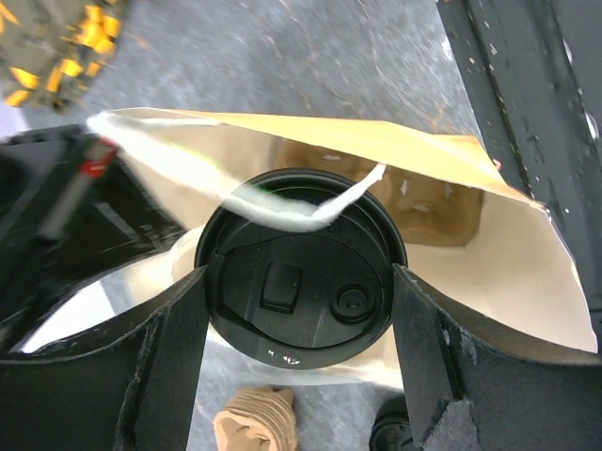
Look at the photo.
Query: Could you check which is nearer to the camera, the point at x=516, y=422 or the point at x=357, y=85?
Result: point at x=516, y=422
Query: Camera-to-point at x=64, y=283 range (m)? Number only.
Result: 0.160
Query: Next, the distance between the point at x=305, y=36 and the point at x=95, y=365. (Unit: m) Number only.
Result: 0.438
Query: Roughly how far is the point at x=36, y=291 from the point at x=64, y=283 in the actual scene (m)? Number only.
Result: 0.016
Query: the depth at the point at x=305, y=36 (m)? Number only.
Result: 0.425
Query: Quick one: the point at x=36, y=291 nearer the lens than the point at x=95, y=365? Answer yes or no.
Result: no
Query: Estimate, in the real 3D scene, the distance from the point at x=541, y=117 to the point at x=357, y=85. (Unit: m) Number only.
Result: 0.188
Query: The point at x=541, y=117 — depth (m)? Number only.
Result: 0.351
